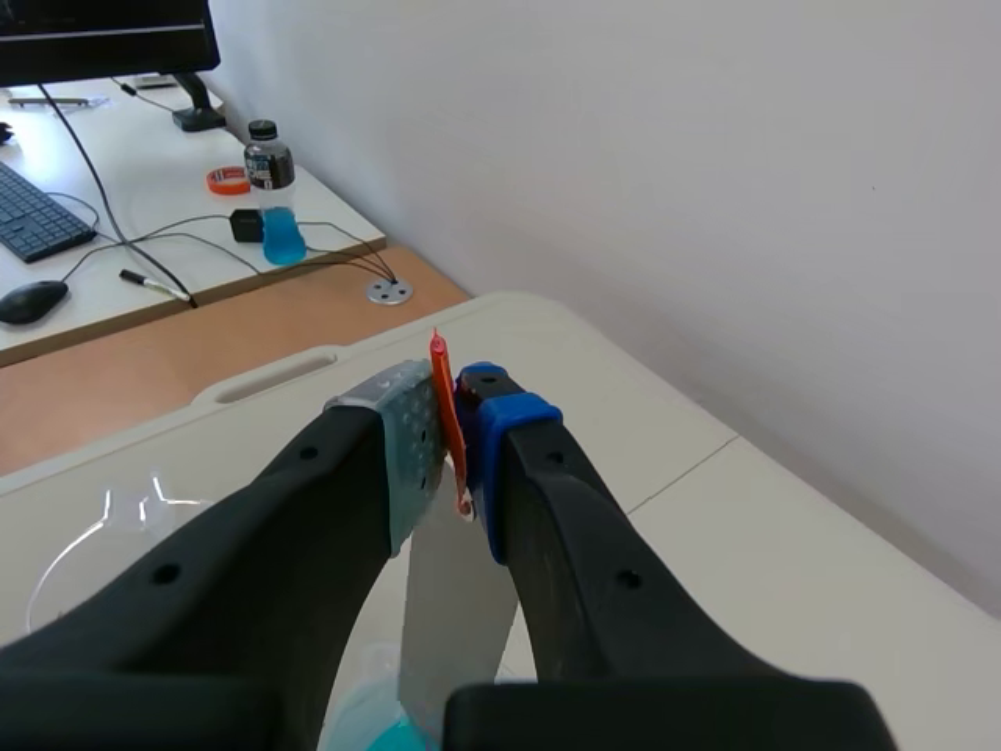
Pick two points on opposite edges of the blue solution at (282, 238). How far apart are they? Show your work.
True size ~ 8.8 cm
Edge pixels: (278, 208), (287, 263)
Apparent size = sqrt((287 - 278)**2 + (263 - 208)**2) = 56 px
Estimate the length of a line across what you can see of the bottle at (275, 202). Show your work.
True size ~ 22.5 cm
Edge pixels: (262, 121), (286, 263)
Apparent size = sqrt((286 - 262)**2 + (263 - 121)**2) = 144 px
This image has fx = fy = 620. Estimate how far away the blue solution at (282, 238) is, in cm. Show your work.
Distance = focal length * true size / apparent size = 620 * 8.8 / 56 = 97.4 cm
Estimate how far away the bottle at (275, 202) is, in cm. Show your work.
Distance = focal length * true size / apparent size = 620 * 22.5 / 144 = 96.9 cm
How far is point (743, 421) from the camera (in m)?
0.656
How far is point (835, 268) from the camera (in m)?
0.518
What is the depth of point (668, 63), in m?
0.570
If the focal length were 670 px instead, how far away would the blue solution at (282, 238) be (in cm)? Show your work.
Distance = focal length * true size / apparent size = 670 * 8.8 / 56 = 105.3 cm
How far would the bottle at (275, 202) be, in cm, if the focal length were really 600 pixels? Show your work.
Distance = focal length * true size / apparent size = 600 * 22.5 / 144 = 93.8 cm
